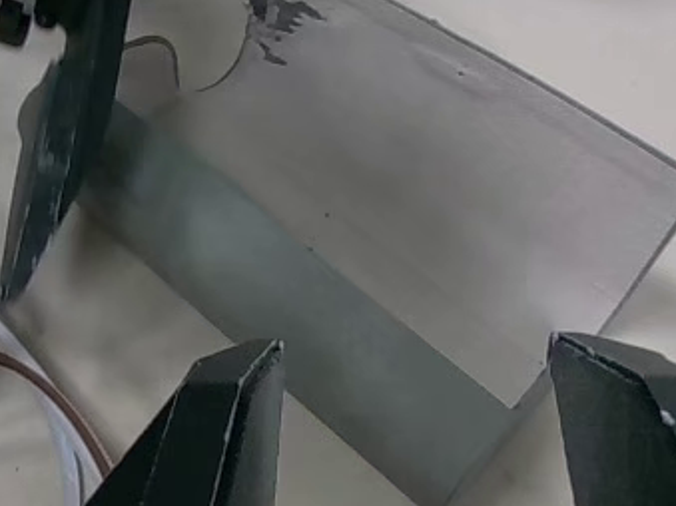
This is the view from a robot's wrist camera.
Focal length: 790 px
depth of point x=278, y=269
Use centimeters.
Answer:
18.8cm.
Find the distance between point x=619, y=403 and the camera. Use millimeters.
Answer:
That's 82mm.
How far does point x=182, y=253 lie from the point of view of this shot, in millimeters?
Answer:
About 199mm from the camera.
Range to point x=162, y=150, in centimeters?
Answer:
It's roughly 19.9cm from the lens.
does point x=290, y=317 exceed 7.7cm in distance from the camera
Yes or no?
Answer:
Yes
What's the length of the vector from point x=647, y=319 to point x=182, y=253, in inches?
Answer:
Straight line: 5.0in.
